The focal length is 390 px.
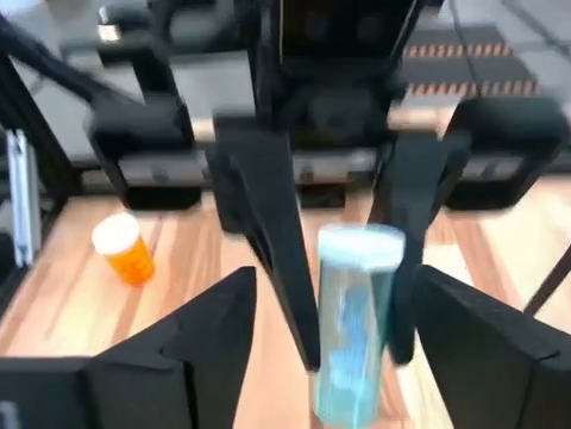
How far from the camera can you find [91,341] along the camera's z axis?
0.386 metres

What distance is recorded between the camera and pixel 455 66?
99.16 inches

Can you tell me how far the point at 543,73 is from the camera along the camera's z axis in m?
2.382

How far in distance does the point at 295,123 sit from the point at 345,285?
0.074 m

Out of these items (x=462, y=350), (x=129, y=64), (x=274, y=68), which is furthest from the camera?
(x=129, y=64)

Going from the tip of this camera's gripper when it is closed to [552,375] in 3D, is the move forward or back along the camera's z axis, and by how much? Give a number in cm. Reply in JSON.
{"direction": "back", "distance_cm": 5.6}

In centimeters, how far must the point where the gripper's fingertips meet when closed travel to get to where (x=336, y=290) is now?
0.2

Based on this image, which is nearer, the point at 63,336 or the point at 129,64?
the point at 63,336

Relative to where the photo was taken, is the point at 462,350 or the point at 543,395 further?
the point at 462,350

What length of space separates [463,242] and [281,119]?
1.169 feet

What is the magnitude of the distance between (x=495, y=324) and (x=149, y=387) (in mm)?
59

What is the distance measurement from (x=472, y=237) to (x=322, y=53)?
14.62 inches

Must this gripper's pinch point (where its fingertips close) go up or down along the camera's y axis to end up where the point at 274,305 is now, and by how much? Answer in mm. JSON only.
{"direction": "down", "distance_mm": 75}

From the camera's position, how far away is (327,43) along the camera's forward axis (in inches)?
5.35

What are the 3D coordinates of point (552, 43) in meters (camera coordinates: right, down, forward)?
(1.927, -1.232, 2.673)

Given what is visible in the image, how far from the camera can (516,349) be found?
2.38 inches

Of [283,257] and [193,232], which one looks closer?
[283,257]

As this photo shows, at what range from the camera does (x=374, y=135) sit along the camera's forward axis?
154 millimetres

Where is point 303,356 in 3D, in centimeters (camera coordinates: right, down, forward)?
(0.6, 4.4, 11.9)

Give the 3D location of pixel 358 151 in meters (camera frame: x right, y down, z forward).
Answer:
(0.031, -0.026, 0.161)

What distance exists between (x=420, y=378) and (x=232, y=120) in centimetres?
29.5

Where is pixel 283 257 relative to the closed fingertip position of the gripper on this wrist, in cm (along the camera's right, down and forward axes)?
(-1.5, -0.5, 1.7)

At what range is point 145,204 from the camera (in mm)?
177

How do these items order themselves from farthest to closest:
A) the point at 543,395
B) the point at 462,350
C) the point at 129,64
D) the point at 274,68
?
1. the point at 129,64
2. the point at 274,68
3. the point at 462,350
4. the point at 543,395

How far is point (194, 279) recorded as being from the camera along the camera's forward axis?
1.407 ft

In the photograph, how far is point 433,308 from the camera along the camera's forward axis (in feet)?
0.295

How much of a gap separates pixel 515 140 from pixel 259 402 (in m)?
0.288
